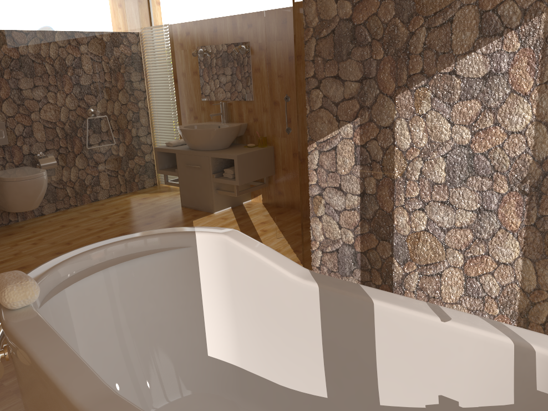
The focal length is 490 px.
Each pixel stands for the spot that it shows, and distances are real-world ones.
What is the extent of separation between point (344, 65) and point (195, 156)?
231cm

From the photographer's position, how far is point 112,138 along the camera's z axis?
16.8ft

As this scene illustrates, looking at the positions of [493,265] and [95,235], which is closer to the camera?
[493,265]

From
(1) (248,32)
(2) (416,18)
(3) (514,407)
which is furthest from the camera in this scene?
(1) (248,32)

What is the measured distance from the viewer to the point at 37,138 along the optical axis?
4627mm

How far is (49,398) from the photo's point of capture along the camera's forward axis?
118 centimetres

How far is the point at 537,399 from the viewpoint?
121 cm

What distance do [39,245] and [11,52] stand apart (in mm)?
1780

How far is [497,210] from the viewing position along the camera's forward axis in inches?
86.1

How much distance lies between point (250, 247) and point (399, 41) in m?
1.24

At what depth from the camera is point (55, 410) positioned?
3.84ft

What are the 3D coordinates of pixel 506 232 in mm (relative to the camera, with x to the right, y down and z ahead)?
(1033, 121, 2187)

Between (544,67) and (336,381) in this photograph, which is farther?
(544,67)

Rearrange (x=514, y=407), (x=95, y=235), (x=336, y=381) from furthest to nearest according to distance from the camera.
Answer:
(x=95, y=235) > (x=336, y=381) > (x=514, y=407)

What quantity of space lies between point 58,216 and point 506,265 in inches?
158

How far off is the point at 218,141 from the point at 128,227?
110 cm

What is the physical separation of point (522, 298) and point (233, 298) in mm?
1320

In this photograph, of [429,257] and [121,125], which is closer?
[429,257]

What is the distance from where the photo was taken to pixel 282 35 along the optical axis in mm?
3360

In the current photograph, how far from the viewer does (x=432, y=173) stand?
7.67 feet

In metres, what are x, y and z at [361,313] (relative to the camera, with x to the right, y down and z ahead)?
(0.27, 0.33, 1.51)

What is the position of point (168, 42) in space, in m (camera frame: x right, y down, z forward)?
(-1.11, -1.70, 5.15)

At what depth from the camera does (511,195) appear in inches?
84.1
